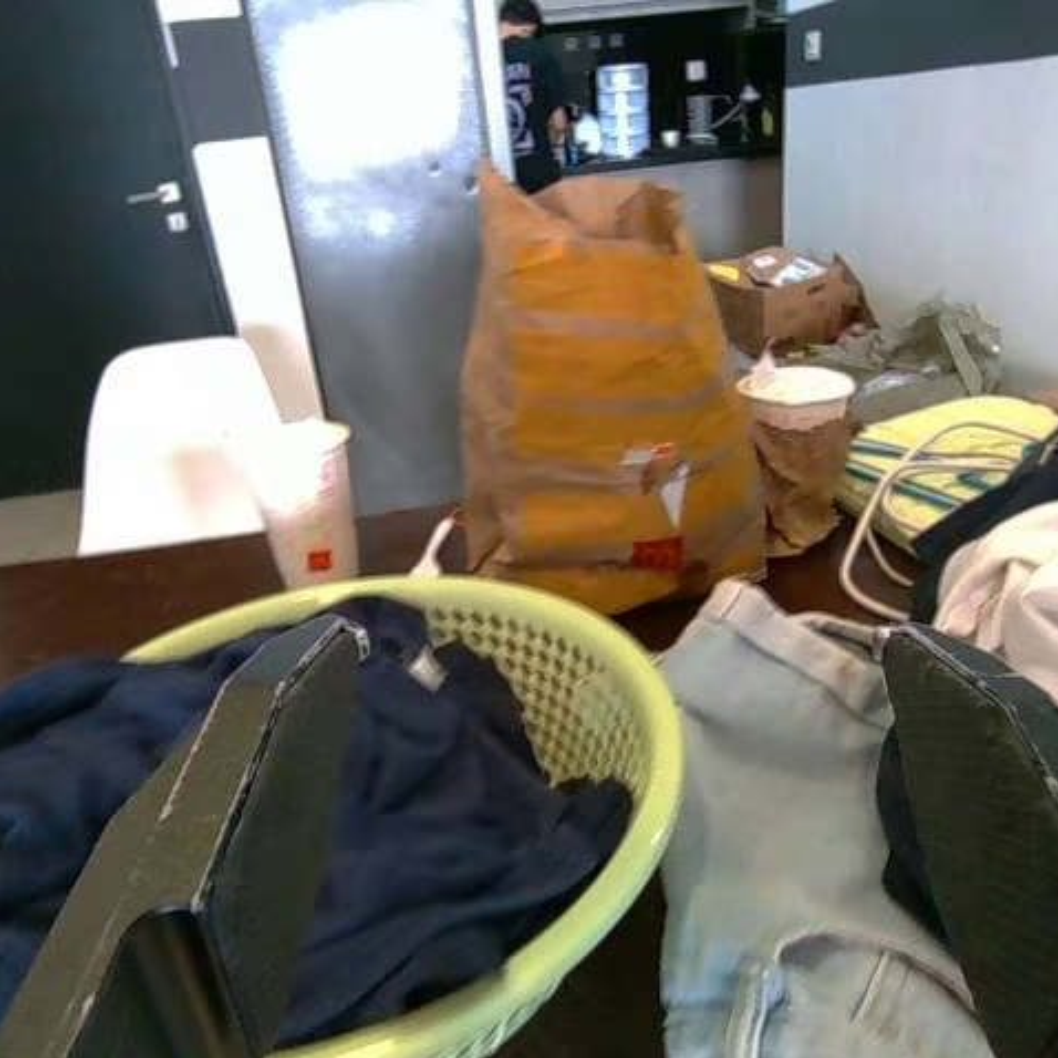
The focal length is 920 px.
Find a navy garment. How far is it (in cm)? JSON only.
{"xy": [461, 853], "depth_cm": 34.1}
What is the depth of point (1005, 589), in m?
0.35
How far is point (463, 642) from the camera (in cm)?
53.9
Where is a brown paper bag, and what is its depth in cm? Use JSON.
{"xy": [614, 499], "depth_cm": 59.2}
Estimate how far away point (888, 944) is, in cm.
33.9
